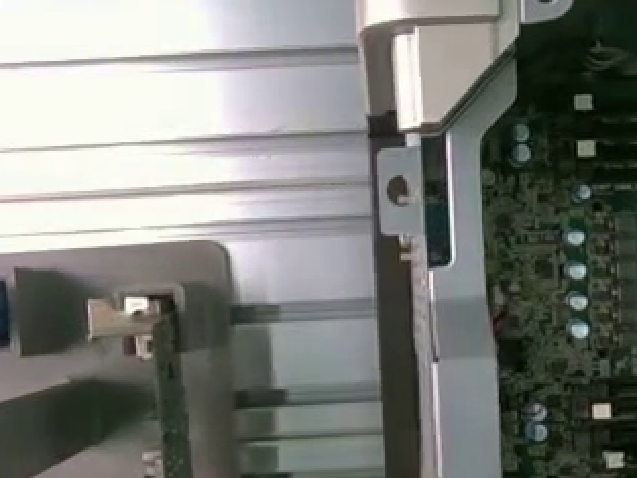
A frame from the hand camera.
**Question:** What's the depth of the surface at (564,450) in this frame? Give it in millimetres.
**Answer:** The surface at (564,450) sits about 345mm away.

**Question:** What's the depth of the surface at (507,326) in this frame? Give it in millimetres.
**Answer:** The surface at (507,326) sits about 351mm away.

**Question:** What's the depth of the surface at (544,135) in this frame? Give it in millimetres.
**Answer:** The surface at (544,135) sits about 354mm away.

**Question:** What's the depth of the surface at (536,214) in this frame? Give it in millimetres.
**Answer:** The surface at (536,214) sits about 353mm away.

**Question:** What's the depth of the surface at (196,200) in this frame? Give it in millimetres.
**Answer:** The surface at (196,200) sits about 385mm away.

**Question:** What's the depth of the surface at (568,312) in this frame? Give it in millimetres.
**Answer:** The surface at (568,312) sits about 349mm away.

